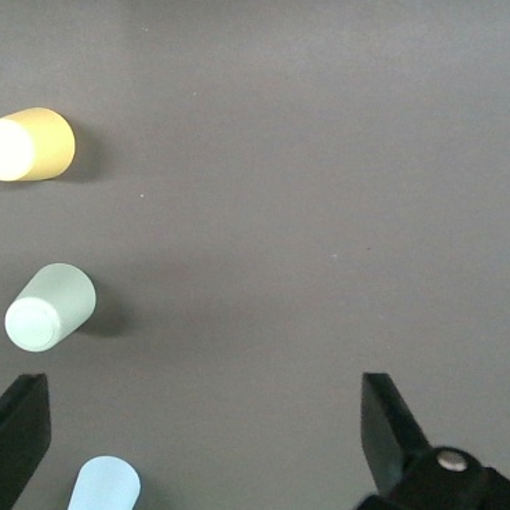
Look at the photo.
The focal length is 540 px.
Of the blue cup at (102, 495) and the yellow cup at (24, 145), the more distant from the viewpoint is the blue cup.
Measured end to end, the grey-green cup at (51, 306) is approximately 4.2 inches.
The width across the grey-green cup at (51, 306) works out to 2.5 inches.
